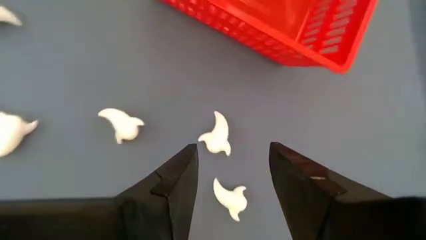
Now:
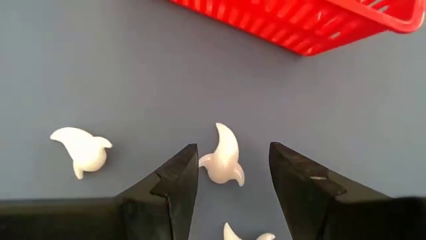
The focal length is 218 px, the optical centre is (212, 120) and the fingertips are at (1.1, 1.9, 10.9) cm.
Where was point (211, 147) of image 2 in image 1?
[209, 128]
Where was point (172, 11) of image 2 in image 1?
[181, 17]
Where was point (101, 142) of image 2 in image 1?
[136, 121]
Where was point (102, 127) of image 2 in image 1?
[135, 109]
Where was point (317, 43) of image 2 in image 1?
[289, 60]
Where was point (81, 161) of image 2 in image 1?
[121, 132]
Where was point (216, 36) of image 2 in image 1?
[214, 42]
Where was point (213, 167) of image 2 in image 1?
[210, 142]
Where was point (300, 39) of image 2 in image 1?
[274, 54]
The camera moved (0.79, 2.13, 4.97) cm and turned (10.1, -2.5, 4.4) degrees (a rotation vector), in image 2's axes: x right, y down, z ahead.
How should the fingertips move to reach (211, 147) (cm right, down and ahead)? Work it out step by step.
In image 1: (209, 128)
Lens distortion: small
Corrected for the turn = (209, 128) rotated by (-10.1, 2.5, -4.4) degrees = (221, 167)
Disparity in y = 167 - 147 = 20 px
Pixels from centre = 167 - 120 = 47 px
Depth = (focal length · move down - pixels from centre · move ahead) / disparity = (218 · 2.13 - 47 · 4.97) / 20 = (464.34 - 233.59) / 20 = 230.75 / 20 = 11.5 cm
Right of the camera = (x - centre x) · depth / focal length = (211 - 212) · 11.5 / 218 = -0.1 cm
Down from the camera = (y - centre y) · depth / focal length = (147 - 120) · 11.5 / 218 = 1.4 cm
Offset = (right, down, depth) - fingertips = (-0.1, 1.4, 11.5) - (1.1, 1.9, 10.9) = (-1.2, -0.5, 0.6) cm
Between the fingers? maybe
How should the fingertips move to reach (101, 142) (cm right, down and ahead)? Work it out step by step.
In image 1: (136, 121)
Lens distortion: small
Corrected for the turn = (136, 121) rotated by (-10.1, 2.5, -4.4) degrees = (147, 165)
Disparity in x = 147 - 101 = 46 px
Pixels from centre = 147 - 212 = -65 px
Depth = (focal length · move right - pixels from centre · move ahead) / disparity = (218 · 0.79 - (-65) · 4.97) / 46 = (172.22 - (-323.05)) / 46 = 495.27 / 46 = 10.8 cm
Right of the camera = (x - centre x) · depth / focal length = (101 - 212) · 10.8 / 218 = -5.5 cm
Down from the camera = (y - centre y) · depth / focal length = (142 - 120) · 10.8 / 218 = 1.1 cm
Offset = (right, down, depth) - fingertips = (-5.5, 1.1, 10.8) - (1.1, 1.9, 10.9) = (-6.6, -0.8, -0.1) cm
Between the fingers? no
